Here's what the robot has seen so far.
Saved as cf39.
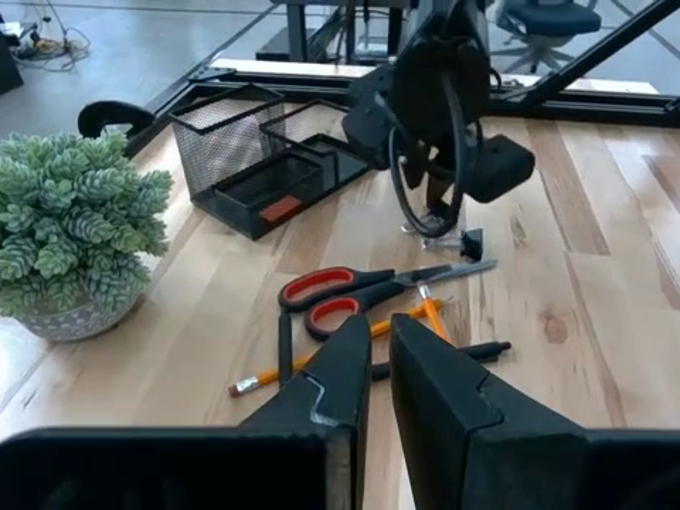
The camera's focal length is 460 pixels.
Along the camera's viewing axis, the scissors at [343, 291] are 38 cm out.
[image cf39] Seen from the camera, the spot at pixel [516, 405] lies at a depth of 6 cm.
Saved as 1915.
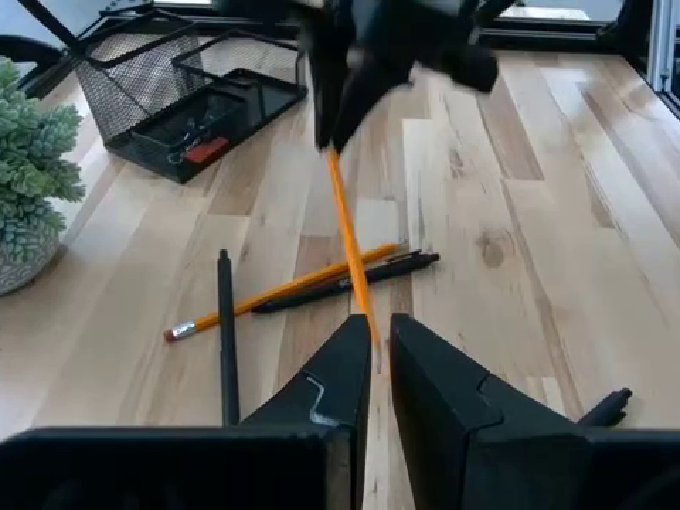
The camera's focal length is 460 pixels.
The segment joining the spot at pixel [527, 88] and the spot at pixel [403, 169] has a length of 24 cm.
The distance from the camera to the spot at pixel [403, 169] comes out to 43 cm.
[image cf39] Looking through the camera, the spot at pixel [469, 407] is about 6 cm away.
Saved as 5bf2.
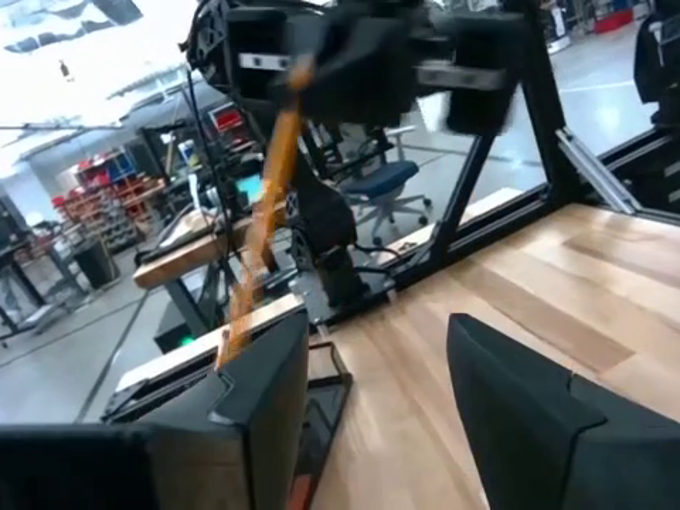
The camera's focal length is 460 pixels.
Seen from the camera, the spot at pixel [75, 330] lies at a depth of 438 cm.
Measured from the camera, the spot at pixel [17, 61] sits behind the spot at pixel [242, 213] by 280 cm.
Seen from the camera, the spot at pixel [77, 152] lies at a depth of 491 cm.
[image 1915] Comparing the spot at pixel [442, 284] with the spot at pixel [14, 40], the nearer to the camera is the spot at pixel [442, 284].
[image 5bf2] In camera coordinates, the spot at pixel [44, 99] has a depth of 466 cm.
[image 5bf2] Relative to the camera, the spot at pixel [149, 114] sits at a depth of 497 cm.
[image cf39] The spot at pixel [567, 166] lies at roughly 54 cm from the camera.
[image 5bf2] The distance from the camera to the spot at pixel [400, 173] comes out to 303 cm.
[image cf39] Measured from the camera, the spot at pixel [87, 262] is 31 cm away.
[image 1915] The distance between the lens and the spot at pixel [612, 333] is 31 cm.
